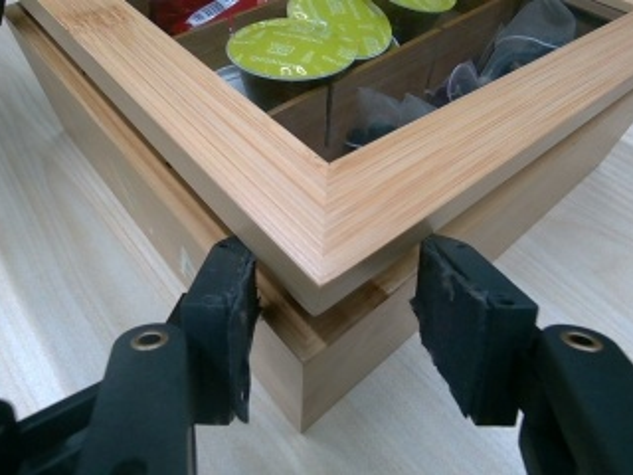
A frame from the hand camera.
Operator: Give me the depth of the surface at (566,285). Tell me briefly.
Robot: Seen from the camera, the surface at (566,285) lies at a depth of 20.7 cm.
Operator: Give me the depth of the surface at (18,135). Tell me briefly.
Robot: Seen from the camera, the surface at (18,135) lies at a depth of 25.5 cm.
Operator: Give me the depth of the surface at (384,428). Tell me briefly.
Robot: Seen from the camera, the surface at (384,428) lies at a depth of 16.5 cm.
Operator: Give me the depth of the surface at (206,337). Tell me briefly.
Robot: Seen from the camera, the surface at (206,337) lies at a depth of 7.0 cm.
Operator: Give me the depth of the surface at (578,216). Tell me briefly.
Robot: Seen from the camera, the surface at (578,216) lies at a depth of 23.3 cm.
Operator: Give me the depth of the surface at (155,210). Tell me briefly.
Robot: Seen from the camera, the surface at (155,210) lies at a depth of 15.6 cm.
